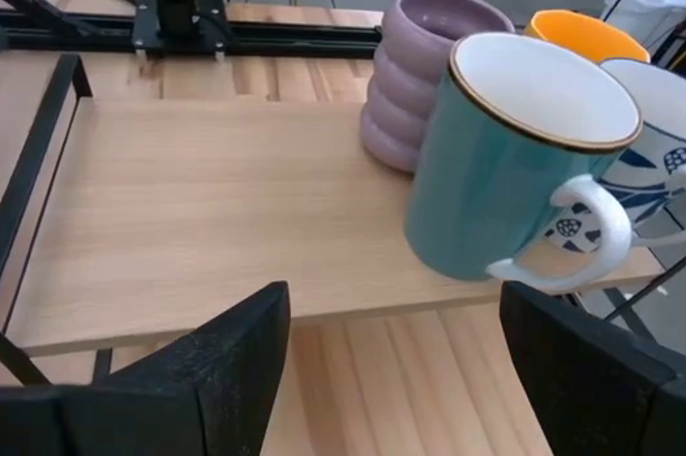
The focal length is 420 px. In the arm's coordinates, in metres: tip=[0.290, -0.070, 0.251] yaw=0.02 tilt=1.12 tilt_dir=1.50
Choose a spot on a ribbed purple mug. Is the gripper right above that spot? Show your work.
Ribbed purple mug: pixel (412, 77)
Going straight down, the gripper lands at: (335, 439)
Gap right in the picture ≈ 0.028 m
Gap up in the picture ≈ 0.184 m
Picture right, in the arm's axes = (cos(yaw), sin(yaw)) = (cos(0.02), sin(0.02)) = (1.000, 0.020)
Picture up, in the arm's axes = (-sin(yaw), cos(yaw)) = (-0.020, 1.000)
Move = gap right × picture right + gap up × picture up = 0.028 × (1.000, 0.020) + 0.184 × (-0.020, 1.000) = (0.024, 0.185) m
Target = tip + move = (0.290, -0.070) + (0.024, 0.185) = (0.314, 0.115) m
Length of the move = √(0.024² + 0.185²) = 0.187 m
Lined up (within 0.02 m)? 0.187 ≥ 0.02, so no
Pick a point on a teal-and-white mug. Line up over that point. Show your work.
Teal-and-white mug: pixel (501, 170)
Going straight down, the gripper lands at: (335, 439)
Gap right in the picture ≈ 0.059 m
Gap up in the picture ≈ 0.089 m
Picture right, in the arm's axes = (cos(yaw), sin(yaw)) = (cos(0.02), sin(0.02)) = (1.000, 0.020)
Picture up, in the arm's axes = (-sin(yaw), cos(yaw)) = (-0.020, 1.000)
Move = gap right × picture right + gap up × picture up = 0.059 × (1.000, 0.020) + 0.089 × (-0.020, 1.000) = (0.057, 0.090) m
Target = tip + move = (0.290, -0.070) + (0.057, 0.090) = (0.347, 0.020) m
Length of the move = √(0.057² + 0.090²) = 0.107 m
Lined up before the move (within 0.02 m)? 0.107 ≥ 0.02, so no
